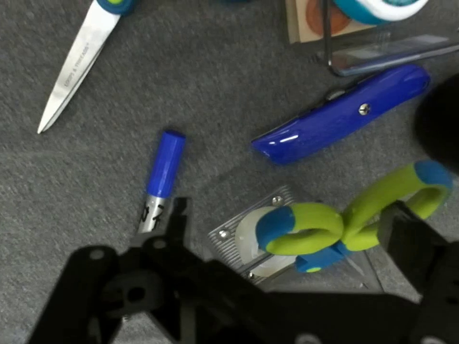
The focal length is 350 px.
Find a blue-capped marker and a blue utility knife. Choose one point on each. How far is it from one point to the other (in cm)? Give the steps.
Blue-capped marker: at (173, 139), depth ≈ 22.9 cm
Blue utility knife: at (322, 125), depth ≈ 25.0 cm
Offset in the image plane ≈ 10.4 cm
Depth offset = 25.0 − 22.9 = 2.1 cm
Straight-line distance = √(offset in the image plane² + depth offset²) = √(10.4² + 2.1²) = 10.6 cm
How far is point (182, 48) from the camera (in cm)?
22.1
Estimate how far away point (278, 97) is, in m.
0.247
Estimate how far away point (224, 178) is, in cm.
26.4
